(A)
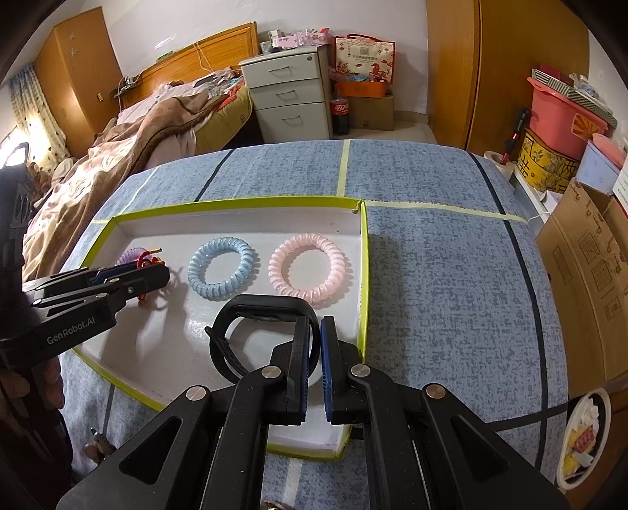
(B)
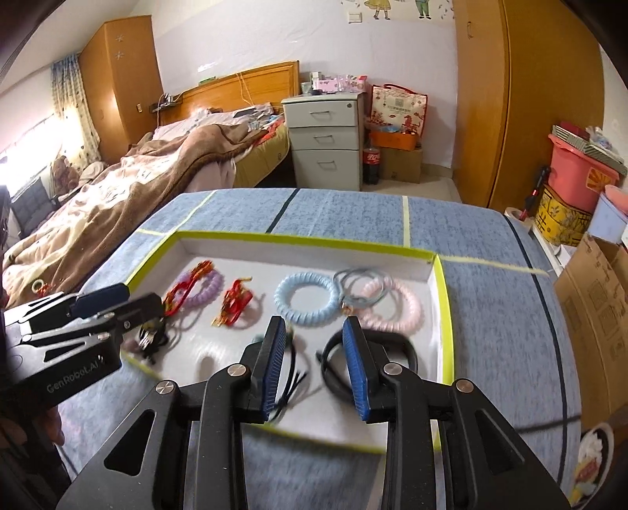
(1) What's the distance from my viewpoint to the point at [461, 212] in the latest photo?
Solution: It's 26.7 cm away.
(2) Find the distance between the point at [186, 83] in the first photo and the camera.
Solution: About 121.0 cm from the camera.
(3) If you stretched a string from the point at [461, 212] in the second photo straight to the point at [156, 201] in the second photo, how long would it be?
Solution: I get 72.9 cm.
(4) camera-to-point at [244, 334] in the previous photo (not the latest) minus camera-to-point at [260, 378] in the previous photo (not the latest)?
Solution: About 7.1 cm further away.
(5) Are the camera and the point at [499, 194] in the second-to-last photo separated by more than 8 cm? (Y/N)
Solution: Y
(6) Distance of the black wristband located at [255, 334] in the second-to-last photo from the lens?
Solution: That's 14.0 cm.
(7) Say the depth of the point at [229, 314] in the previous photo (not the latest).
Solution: 13.2 cm, roughly.
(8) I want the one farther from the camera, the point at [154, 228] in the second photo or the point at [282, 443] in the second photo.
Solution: It would be the point at [154, 228] in the second photo.
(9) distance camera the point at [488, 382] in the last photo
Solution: It's 12.2 cm away.
